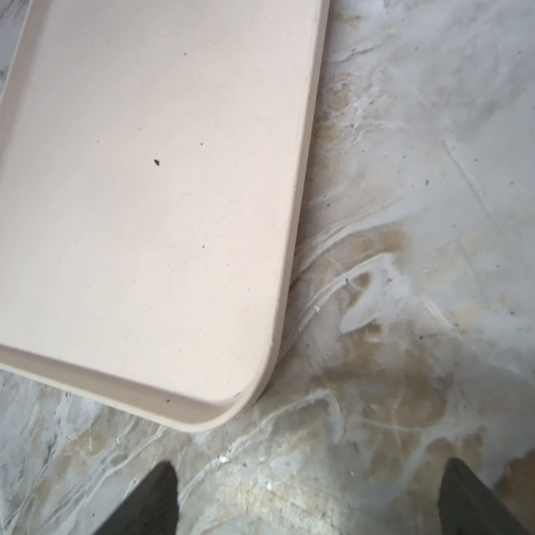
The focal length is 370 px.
[INFO] forward gap from the fingertips along the gripper's axis to the beige tray at pixel [115, 289]: 10.4 centimetres
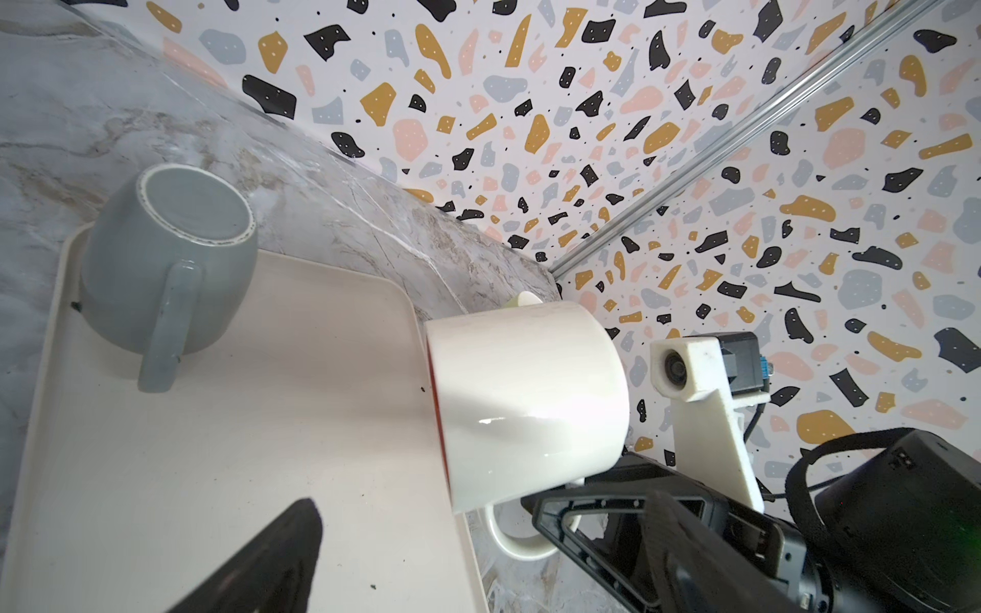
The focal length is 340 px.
[INFO] forward gap from the fingertips along the gripper's axis to the handle at pixel [182, 286]: 10.7 centimetres
